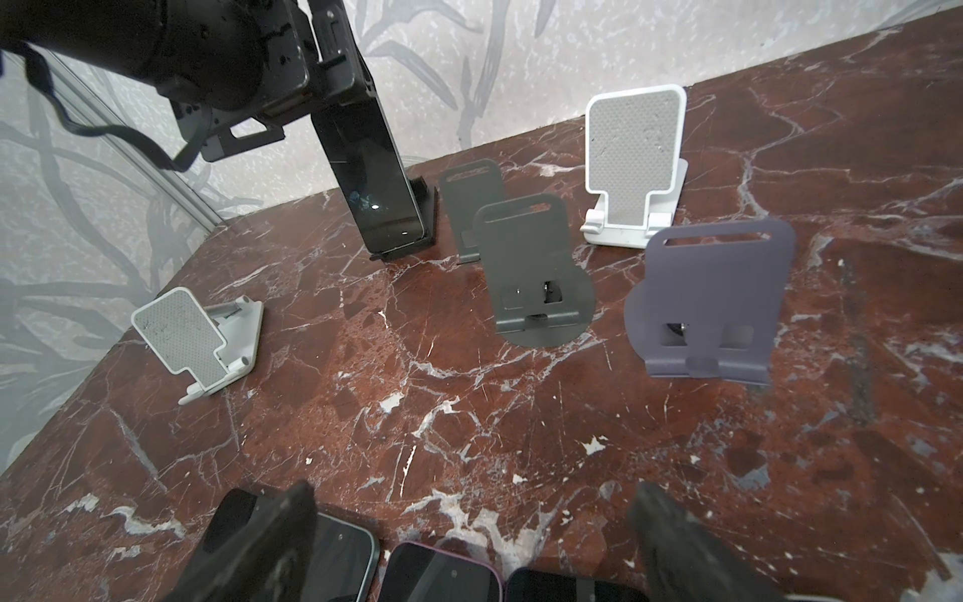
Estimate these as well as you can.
For a two-finger grasp, how wide is the purple-grey stand at 703,306? Answer in a sentence.
The purple-grey stand at 703,306 is approximately 9.8 centimeters in width.
How far into the scene is the purple-grey stand at 703,306, counting from the camera? Answer in a sentence.
From the viewpoint of this photo, the purple-grey stand at 703,306 is 17.9 centimeters away.
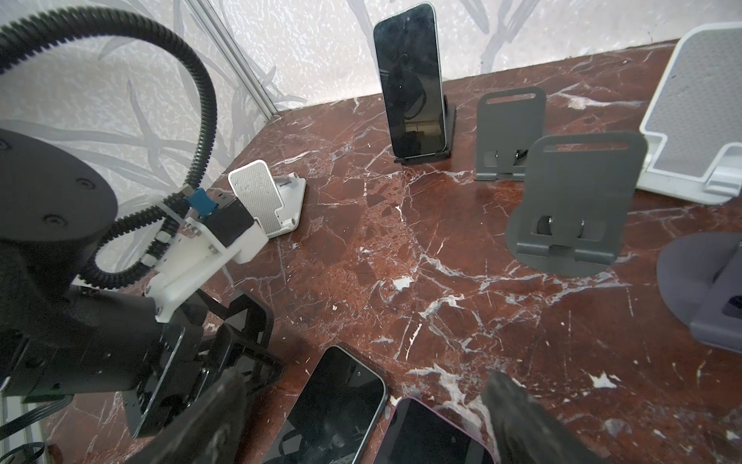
How far into the scene is the grey oval-based stand at 565,224, counting from the camera? Answer in a sentence.
From the viewpoint of this photo, the grey oval-based stand at 565,224 is 18.8 centimeters away.
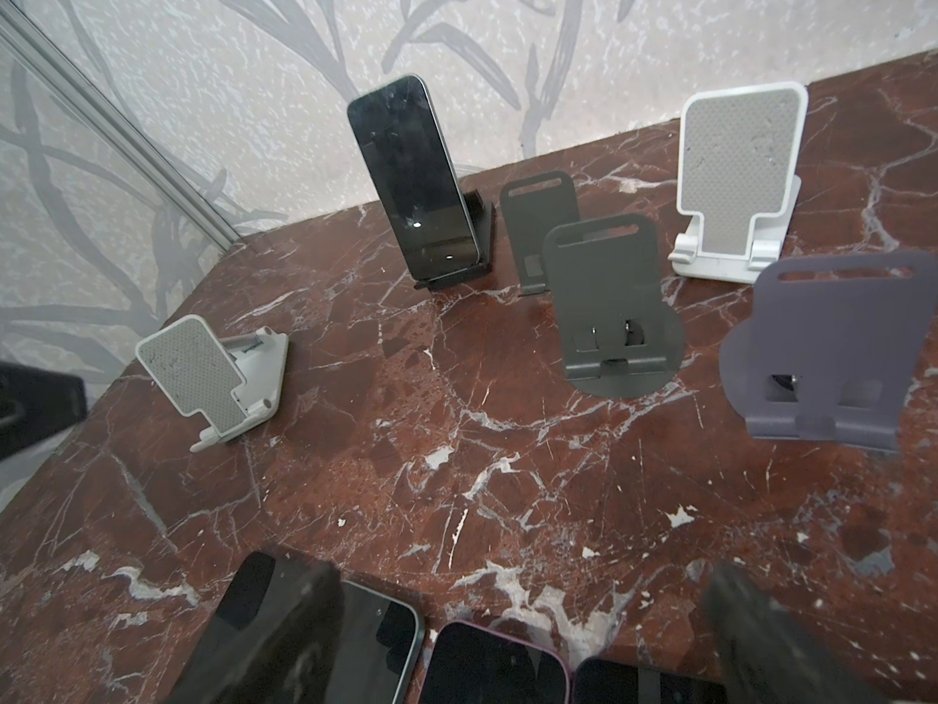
How far into the scene is the angular black phone stand at 621,331, counting from the camera? Answer in a sentence.
From the viewpoint of this photo, the angular black phone stand at 621,331 is 22.6 centimeters away.
